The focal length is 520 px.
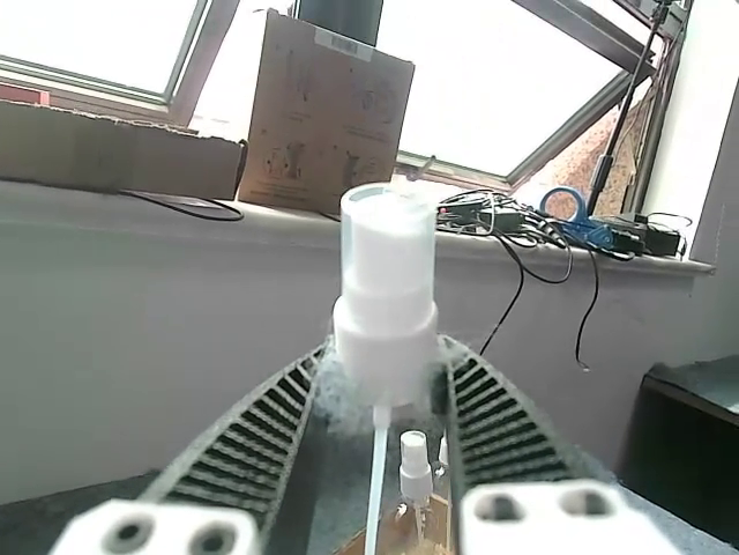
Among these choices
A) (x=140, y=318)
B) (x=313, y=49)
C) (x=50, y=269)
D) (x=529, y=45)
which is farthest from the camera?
(x=529, y=45)

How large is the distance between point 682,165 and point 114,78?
1365 mm

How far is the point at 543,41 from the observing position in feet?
4.076

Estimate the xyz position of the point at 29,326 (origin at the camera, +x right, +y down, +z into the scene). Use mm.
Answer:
(-268, 39, 410)

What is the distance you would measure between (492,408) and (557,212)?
41.86 inches

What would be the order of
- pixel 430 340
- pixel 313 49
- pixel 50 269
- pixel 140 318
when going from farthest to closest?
pixel 313 49
pixel 140 318
pixel 50 269
pixel 430 340

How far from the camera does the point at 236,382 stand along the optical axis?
54.0 cm

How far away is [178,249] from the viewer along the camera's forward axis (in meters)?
0.470

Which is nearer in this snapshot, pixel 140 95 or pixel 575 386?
pixel 140 95

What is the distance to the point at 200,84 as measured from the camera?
907 mm

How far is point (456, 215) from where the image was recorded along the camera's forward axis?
795 millimetres

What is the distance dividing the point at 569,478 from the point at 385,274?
0.159ft

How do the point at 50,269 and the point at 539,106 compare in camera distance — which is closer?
the point at 50,269

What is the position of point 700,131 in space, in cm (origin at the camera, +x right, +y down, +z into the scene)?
(86.1, -38.0, 136.0)

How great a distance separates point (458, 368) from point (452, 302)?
648mm

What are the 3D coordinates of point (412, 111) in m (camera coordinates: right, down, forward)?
(0.101, -0.392, 1.234)

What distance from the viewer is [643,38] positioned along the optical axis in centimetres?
132.1

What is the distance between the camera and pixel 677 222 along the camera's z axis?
139.1 centimetres

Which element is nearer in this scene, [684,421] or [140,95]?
[140,95]

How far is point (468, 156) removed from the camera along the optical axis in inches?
57.10

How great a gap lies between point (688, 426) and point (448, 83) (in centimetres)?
106.4

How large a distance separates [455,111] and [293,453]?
1298mm

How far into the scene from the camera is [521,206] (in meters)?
0.940
